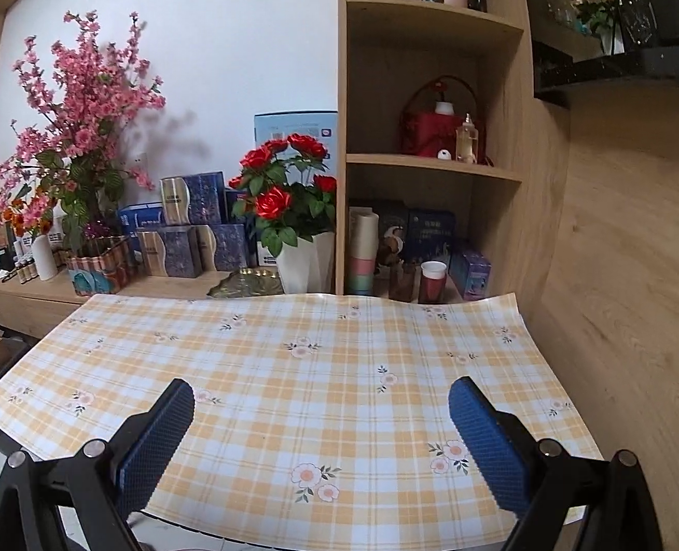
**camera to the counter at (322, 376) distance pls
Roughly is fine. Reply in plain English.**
54 centimeters from the camera.

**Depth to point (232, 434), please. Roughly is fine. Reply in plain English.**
The depth is 41 centimeters.

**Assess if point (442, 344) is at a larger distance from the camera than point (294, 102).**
no

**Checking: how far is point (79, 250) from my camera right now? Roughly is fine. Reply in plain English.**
Maybe 88 centimeters.

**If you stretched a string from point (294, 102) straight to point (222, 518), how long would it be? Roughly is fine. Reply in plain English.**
My estimate is 107 centimeters.

